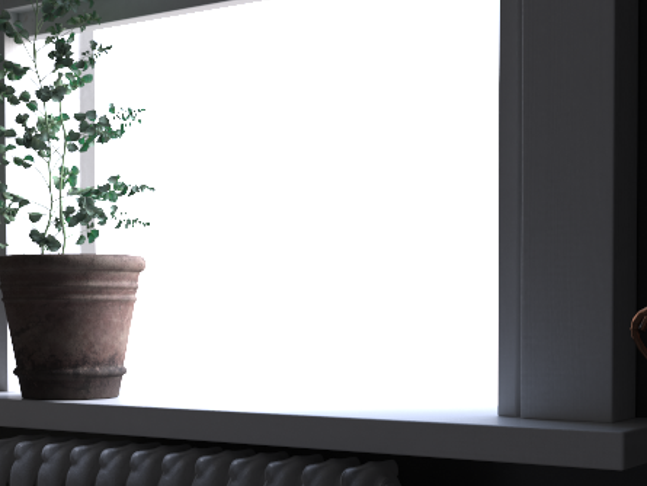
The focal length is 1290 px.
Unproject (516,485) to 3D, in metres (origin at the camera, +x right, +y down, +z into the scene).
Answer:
(0.40, 0.50, 2.66)

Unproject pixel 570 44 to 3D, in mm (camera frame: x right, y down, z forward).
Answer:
(458, -367, 2506)

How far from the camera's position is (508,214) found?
8.48 ft

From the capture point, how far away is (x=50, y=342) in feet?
9.73

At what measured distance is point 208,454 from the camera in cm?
278

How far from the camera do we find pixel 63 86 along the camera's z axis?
9.62ft

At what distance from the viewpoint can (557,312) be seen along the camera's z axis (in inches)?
98.1

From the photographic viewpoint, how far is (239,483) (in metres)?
2.58

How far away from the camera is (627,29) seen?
2.52 meters

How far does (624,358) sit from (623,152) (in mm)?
387

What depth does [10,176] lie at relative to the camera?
3.33m

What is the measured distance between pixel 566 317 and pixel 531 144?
338mm

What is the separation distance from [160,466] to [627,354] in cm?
100

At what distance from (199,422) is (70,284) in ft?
1.59

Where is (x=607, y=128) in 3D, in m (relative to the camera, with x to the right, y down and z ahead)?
(0.52, -0.21, 2.46)

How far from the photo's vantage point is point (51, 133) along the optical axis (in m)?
3.09

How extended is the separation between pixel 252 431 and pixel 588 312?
0.72 metres
